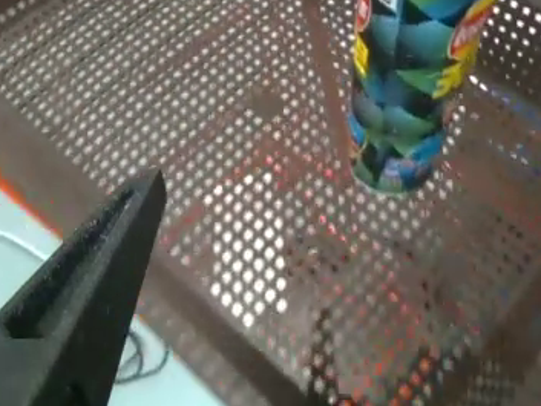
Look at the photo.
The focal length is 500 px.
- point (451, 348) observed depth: 32.4 cm
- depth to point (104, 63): 45.8 cm
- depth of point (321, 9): 45.0 cm
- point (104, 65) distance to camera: 45.7 cm
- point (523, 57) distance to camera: 37.7 cm
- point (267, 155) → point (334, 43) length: 12.2 cm
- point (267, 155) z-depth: 40.2 cm
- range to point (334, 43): 43.6 cm
